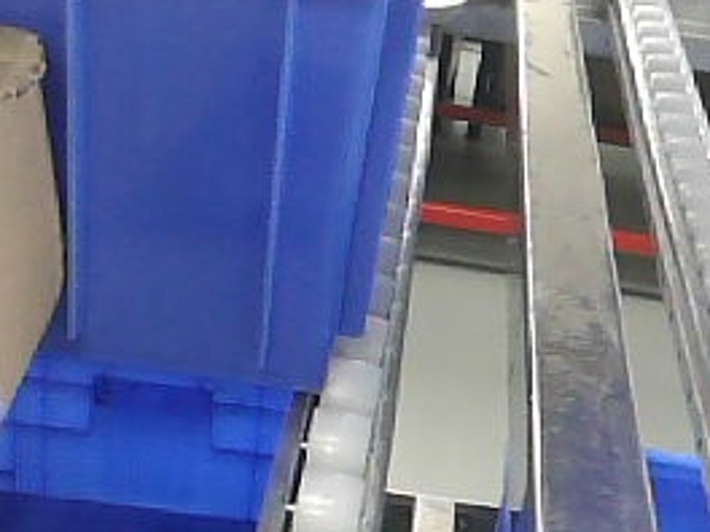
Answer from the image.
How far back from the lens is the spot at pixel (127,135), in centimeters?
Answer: Around 42.4 cm
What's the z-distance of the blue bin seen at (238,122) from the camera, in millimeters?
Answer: Around 419 mm
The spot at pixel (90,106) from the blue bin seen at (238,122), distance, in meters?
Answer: Around 0.046 m
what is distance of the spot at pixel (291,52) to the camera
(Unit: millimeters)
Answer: Around 406 mm
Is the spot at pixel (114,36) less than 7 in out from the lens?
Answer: No
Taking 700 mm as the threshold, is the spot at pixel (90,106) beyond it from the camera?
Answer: No
